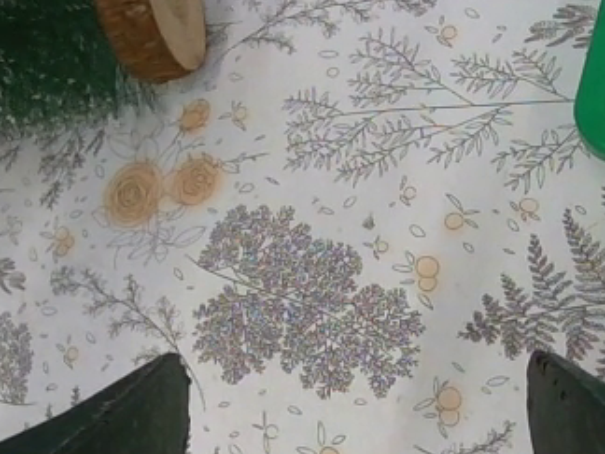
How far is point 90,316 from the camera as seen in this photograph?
40.7 centimetres

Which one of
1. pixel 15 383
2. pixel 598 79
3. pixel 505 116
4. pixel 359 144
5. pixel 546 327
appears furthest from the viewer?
pixel 15 383

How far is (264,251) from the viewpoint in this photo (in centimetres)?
37.0

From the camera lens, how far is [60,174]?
0.449 m

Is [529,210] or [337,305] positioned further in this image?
[337,305]

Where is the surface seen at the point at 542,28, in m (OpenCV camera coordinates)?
(0.112, -0.092, 0.339)

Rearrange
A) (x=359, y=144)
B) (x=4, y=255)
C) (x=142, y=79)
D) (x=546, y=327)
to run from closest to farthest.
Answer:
(x=546, y=327)
(x=359, y=144)
(x=142, y=79)
(x=4, y=255)

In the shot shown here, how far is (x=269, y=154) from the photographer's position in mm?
386

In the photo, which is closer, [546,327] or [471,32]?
[546,327]

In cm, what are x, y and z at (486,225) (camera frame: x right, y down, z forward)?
(8.2, -0.1, 32.2)

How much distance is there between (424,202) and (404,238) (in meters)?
0.019

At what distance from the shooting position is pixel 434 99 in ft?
1.158

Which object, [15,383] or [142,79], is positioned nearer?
[142,79]

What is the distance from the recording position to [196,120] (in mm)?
415

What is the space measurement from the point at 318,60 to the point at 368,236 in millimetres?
104

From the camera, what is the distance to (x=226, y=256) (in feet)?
1.242

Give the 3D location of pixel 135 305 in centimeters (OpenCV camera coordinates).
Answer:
(-8.8, 4.2, 39.5)

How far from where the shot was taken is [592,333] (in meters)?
0.288

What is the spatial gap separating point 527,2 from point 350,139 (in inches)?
4.17

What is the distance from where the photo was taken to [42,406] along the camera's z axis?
40.4cm

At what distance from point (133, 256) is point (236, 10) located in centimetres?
15.0

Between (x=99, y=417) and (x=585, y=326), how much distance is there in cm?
23.4

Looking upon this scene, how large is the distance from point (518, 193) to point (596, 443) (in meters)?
0.230
